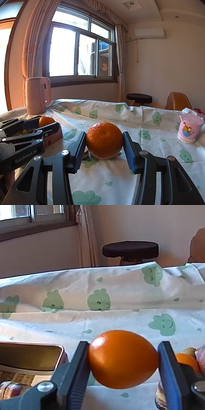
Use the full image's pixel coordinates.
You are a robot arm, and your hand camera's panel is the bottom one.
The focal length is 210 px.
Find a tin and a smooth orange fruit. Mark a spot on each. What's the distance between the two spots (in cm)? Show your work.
Tin: pixel (20, 354), depth ≈ 22.9 cm
Smooth orange fruit: pixel (122, 358), depth ≈ 10.1 cm
Offset in the image plane ≈ 13.5 cm
Depth offset = 22.9 − 10.1 = 12.8 cm
Straight-line distance = √(offset in the image plane² + depth offset²) = √(13.5² + 12.8²) = 18.6 cm
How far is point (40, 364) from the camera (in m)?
0.234
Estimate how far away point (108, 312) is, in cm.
38.7
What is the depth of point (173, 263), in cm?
252.6
